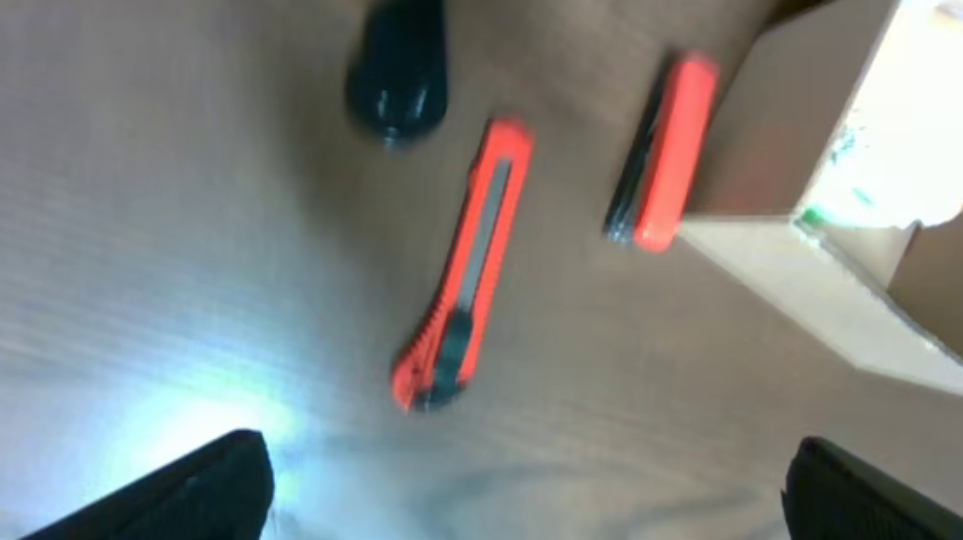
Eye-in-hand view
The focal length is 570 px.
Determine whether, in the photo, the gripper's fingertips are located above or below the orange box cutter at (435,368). In the photo, the gripper's fingertips are below the orange box cutter at (435,368).
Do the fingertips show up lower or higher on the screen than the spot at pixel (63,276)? The fingertips are lower in the image.
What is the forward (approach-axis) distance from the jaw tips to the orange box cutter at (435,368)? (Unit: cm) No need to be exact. 15 centimeters.
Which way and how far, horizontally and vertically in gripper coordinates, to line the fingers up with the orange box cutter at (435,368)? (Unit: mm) Go 43 millimeters to the left and 93 millimeters down.
